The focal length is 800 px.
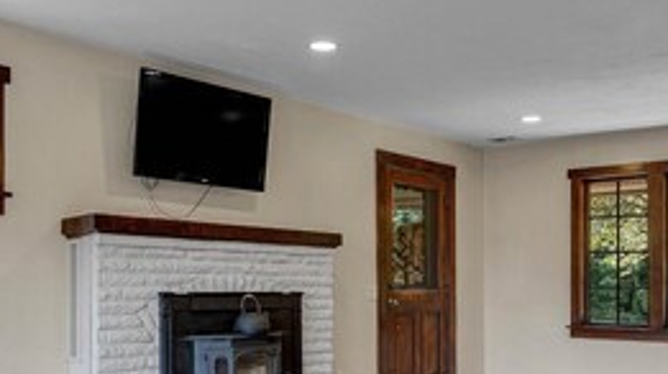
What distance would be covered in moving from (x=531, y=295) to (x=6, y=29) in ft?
17.2

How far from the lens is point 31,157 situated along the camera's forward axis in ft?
14.7

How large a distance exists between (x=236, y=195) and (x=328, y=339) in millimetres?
1272

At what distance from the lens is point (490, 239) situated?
8.03 meters

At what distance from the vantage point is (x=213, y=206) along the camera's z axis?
5.45 m

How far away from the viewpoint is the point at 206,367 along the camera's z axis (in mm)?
4791

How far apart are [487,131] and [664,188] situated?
1570mm

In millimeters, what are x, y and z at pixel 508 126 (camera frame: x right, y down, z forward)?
(1479, -494, 7056)

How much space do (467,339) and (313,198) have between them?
249 centimetres

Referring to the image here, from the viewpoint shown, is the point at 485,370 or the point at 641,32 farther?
the point at 485,370

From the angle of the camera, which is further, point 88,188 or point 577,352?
point 577,352

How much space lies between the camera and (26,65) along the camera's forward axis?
14.8 ft

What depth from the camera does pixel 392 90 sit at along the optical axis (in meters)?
5.87

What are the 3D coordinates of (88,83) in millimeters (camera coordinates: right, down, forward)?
(-1461, -603, 4795)

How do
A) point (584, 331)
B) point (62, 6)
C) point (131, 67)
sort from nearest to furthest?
point (62, 6)
point (131, 67)
point (584, 331)

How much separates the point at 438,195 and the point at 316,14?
3645 millimetres

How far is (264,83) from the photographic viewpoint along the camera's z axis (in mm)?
5712

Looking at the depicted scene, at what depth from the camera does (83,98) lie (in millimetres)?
4760

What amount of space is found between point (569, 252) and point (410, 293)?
1.55 metres

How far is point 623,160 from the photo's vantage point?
23.9 ft

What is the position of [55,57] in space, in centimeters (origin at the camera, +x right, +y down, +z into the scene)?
(-161, -73, 465)

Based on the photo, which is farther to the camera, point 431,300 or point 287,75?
point 431,300

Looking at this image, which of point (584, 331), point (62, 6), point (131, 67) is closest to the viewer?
point (62, 6)
